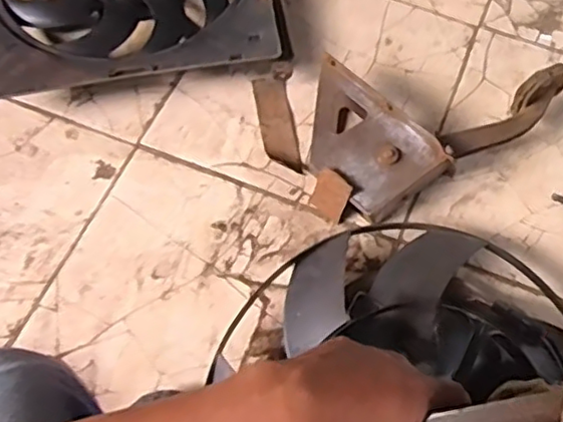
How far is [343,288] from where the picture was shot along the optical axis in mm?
773

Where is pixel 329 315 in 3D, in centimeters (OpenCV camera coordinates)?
(6.1, 12.0, 76.3)

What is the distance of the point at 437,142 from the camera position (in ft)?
2.65

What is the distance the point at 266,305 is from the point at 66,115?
0.40 metres

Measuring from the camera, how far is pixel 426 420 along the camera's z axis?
373 millimetres

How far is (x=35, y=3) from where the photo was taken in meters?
0.97

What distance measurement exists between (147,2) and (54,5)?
0.446 ft

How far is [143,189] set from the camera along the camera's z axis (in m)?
0.91

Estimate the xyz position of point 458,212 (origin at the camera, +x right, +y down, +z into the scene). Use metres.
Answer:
(0.249, 0.001, 0.861)

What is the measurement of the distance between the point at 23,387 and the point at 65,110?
617mm

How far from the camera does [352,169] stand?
32.74 inches

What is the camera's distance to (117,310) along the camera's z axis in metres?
0.84

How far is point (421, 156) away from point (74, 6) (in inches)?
22.31

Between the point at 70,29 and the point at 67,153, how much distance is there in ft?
0.65

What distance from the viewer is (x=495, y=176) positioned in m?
0.87

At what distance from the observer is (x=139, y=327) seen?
837 millimetres

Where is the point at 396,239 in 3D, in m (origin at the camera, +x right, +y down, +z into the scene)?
(0.160, 0.037, 0.854)

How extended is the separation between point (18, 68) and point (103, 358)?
0.40 m
